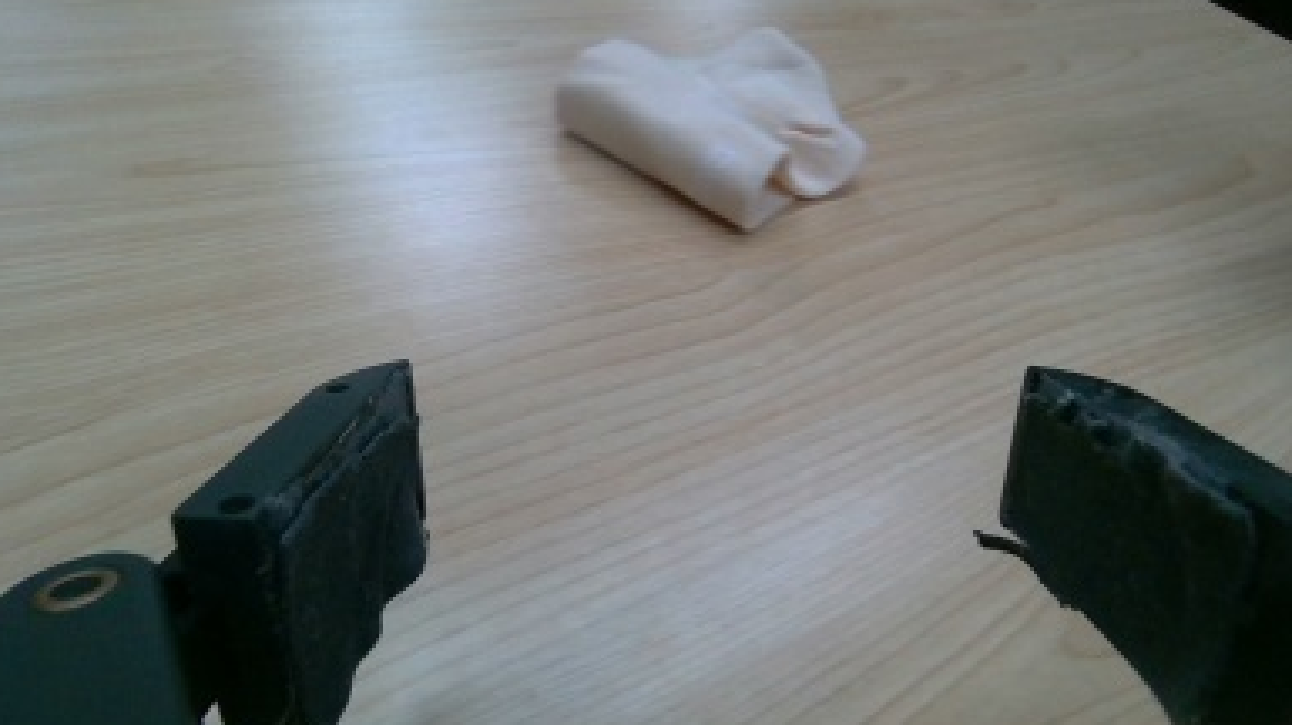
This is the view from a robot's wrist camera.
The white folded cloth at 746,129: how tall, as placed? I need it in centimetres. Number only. 2.6
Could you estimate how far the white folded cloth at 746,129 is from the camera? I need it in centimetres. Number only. 22.8
